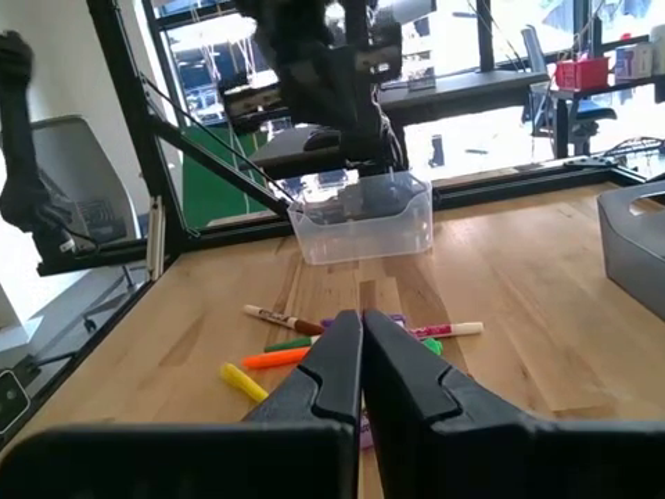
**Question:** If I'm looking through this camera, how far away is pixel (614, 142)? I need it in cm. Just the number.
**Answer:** 305.9

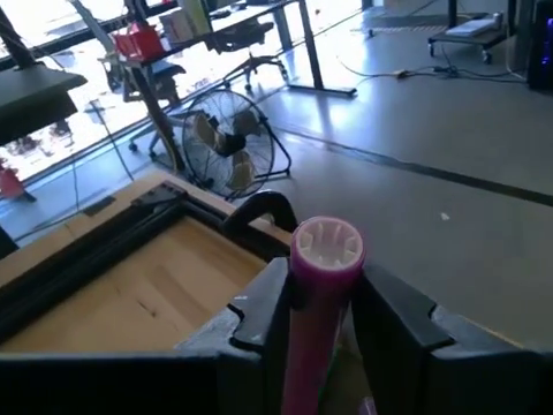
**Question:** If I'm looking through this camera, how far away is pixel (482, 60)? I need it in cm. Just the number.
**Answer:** 288.7

